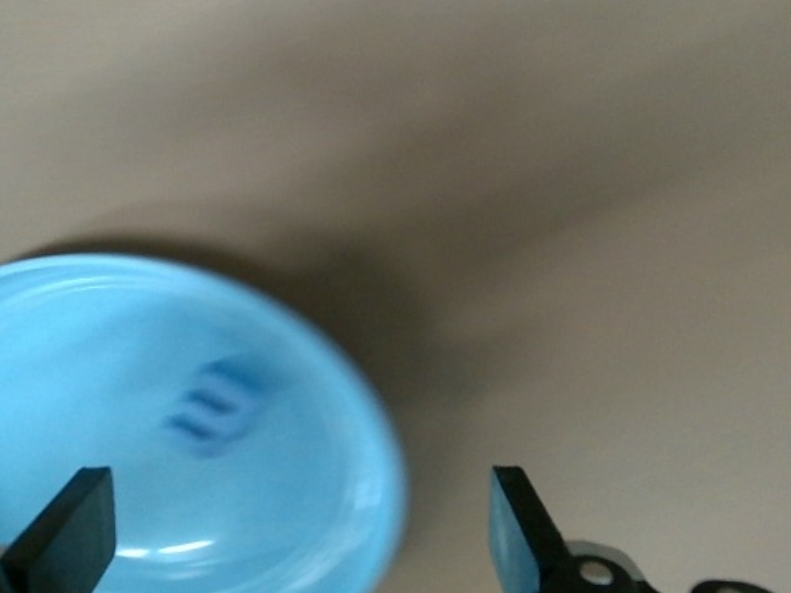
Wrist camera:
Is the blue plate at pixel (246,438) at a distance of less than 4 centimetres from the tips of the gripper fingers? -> no
